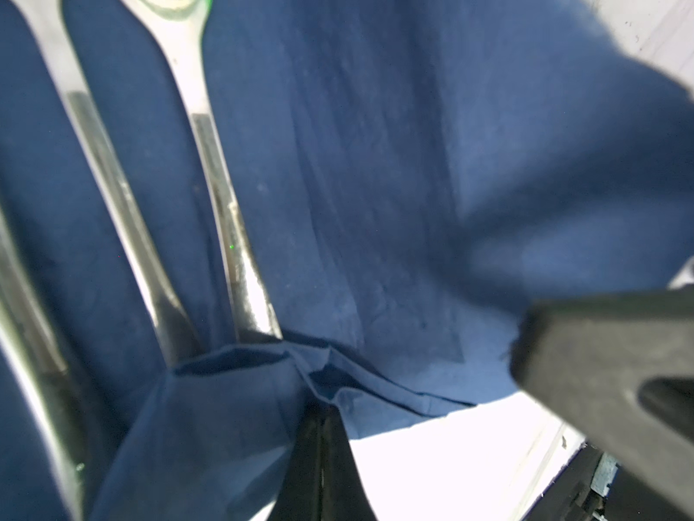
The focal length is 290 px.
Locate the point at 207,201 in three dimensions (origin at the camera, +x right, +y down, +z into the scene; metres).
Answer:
(-0.034, -0.013, 0.068)

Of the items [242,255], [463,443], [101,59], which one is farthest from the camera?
[463,443]

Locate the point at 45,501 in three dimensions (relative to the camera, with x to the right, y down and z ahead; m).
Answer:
(-0.065, 0.048, 0.058)

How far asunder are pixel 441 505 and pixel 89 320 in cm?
17.4

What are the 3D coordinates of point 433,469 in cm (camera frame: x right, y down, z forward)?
(4.0, 9.3, 14.4)

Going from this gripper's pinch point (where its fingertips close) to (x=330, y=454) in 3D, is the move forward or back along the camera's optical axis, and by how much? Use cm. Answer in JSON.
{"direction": "back", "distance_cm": 2.2}

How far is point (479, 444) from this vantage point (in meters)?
0.163

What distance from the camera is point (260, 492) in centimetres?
8.7

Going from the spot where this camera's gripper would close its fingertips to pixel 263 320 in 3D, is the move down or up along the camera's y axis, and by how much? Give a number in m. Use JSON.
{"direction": "up", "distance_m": 0.034}

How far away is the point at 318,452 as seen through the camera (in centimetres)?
7.3

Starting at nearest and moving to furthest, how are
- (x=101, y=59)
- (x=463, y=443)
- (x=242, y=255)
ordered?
1. (x=101, y=59)
2. (x=242, y=255)
3. (x=463, y=443)

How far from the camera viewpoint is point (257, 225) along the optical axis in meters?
0.075

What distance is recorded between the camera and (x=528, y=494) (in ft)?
0.688

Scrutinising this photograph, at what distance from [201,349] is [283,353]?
0.87 inches

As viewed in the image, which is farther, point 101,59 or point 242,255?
point 242,255

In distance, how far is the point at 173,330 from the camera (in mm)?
69

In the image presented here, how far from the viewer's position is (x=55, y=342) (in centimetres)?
5.6

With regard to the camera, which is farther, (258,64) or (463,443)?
(463,443)

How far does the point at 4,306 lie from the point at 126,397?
0.098 feet

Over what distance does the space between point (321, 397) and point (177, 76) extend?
8.8 cm

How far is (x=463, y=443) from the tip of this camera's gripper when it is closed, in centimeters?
9.6

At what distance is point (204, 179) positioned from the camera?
0.067 metres

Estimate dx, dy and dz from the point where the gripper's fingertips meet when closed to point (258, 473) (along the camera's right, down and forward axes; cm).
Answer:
(-1.8, 0.8, -1.0)

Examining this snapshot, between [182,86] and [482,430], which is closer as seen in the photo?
[182,86]

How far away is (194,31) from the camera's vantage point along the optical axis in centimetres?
6.0

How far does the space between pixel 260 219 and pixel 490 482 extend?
0.643ft

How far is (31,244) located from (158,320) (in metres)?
0.027
